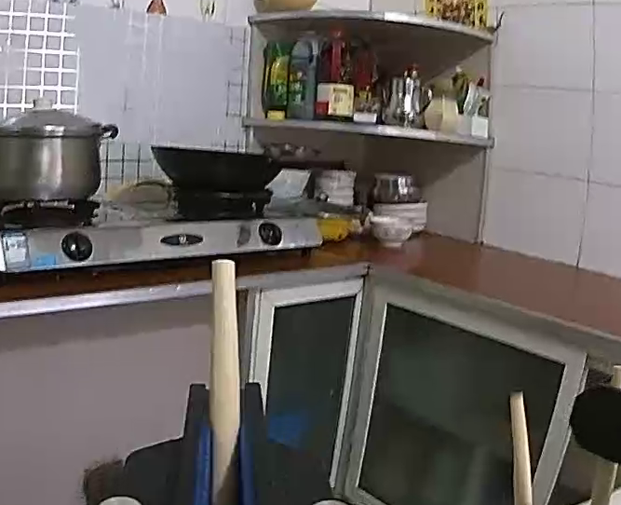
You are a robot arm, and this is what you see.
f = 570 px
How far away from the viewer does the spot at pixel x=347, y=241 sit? 1.53 metres.
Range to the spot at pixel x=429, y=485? 1.22 metres.
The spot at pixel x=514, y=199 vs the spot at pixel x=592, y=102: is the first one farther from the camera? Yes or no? Yes.
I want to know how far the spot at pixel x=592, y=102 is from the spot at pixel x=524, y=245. 0.46 metres.
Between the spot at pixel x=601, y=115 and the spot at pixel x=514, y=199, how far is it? 0.37 metres.
